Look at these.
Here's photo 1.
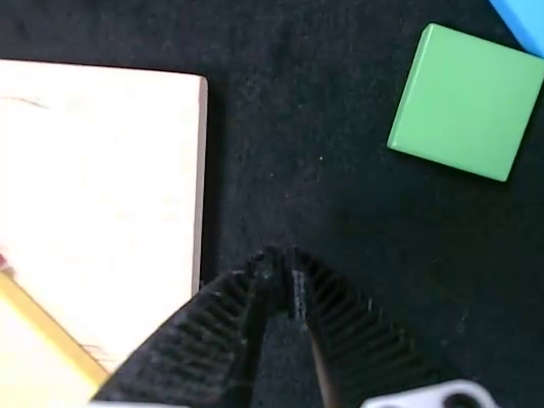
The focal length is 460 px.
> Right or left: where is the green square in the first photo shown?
right
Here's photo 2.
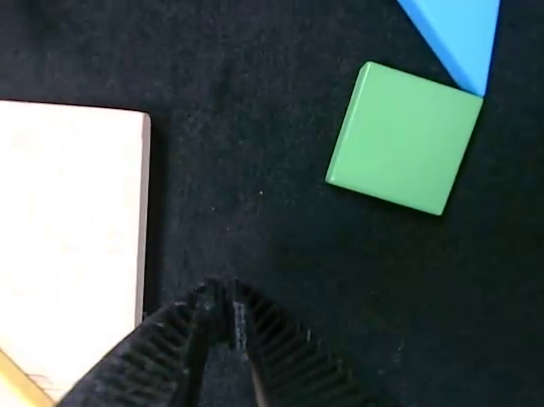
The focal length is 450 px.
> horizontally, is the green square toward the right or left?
right
